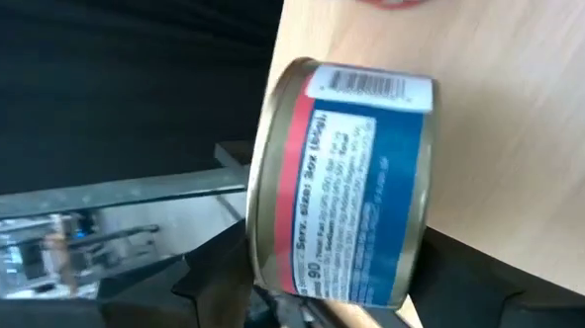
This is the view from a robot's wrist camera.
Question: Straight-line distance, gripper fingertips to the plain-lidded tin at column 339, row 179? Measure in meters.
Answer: 0.043m.

